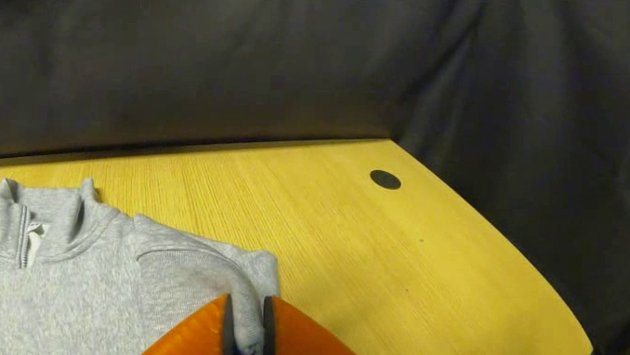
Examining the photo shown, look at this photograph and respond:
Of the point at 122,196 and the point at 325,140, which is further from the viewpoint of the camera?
the point at 325,140

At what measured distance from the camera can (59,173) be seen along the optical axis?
27.0cm

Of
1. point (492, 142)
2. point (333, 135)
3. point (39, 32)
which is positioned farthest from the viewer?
point (492, 142)

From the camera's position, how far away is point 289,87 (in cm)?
39.4

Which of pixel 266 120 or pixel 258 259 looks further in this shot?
pixel 266 120

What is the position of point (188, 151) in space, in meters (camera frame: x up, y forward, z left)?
(0.040, 0.378, 0.172)

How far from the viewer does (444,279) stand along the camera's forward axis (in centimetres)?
30.9

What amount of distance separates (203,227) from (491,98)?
629mm

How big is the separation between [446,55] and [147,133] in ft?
1.788

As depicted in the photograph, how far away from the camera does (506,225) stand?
0.604m

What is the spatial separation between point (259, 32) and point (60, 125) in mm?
288

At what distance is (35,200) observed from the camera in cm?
22.1

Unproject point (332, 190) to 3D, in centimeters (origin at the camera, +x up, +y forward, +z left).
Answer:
(-1.9, 39.6, -2.3)

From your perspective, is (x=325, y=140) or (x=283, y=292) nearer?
(x=283, y=292)

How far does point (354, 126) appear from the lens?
0.497 m

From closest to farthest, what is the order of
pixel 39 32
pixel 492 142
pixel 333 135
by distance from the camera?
pixel 39 32 < pixel 333 135 < pixel 492 142

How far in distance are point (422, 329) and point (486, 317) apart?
10.3cm

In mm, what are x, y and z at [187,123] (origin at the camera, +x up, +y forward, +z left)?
(81, 353, 163)

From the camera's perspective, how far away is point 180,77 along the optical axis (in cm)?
31.1

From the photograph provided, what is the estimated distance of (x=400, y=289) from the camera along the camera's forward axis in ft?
0.925

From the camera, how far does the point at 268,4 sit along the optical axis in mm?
317

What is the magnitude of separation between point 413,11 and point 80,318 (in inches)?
24.40

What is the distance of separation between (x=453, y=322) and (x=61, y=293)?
0.375 m
